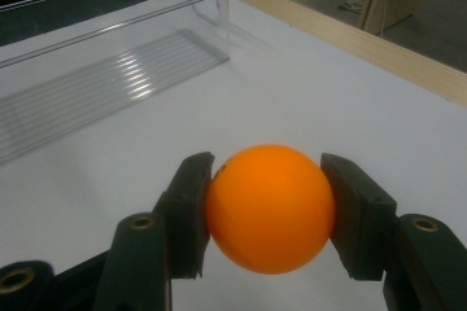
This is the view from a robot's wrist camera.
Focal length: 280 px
A grasp on the orange ball requires a jaw opening of about 36 mm.
The orange ball appears at a camera distance of 73 mm.
From where the picture was taken, the ribbed tray is about 249 mm away.
